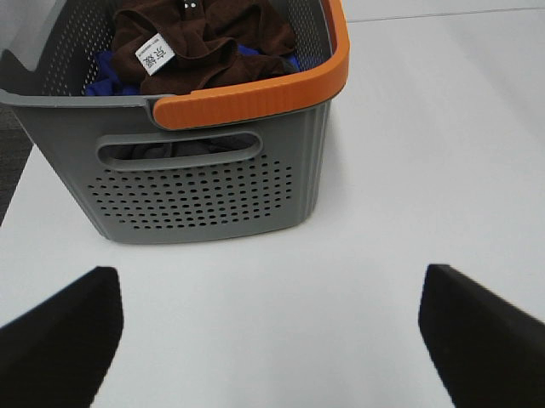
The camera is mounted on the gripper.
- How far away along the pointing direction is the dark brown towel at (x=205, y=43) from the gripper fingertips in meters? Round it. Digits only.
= 0.36
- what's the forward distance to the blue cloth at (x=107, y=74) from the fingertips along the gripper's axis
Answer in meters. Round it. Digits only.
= 0.40
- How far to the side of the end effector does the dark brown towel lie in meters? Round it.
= 0.06 to the left
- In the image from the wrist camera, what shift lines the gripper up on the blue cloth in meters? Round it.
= 0.18 to the left, 0.02 up
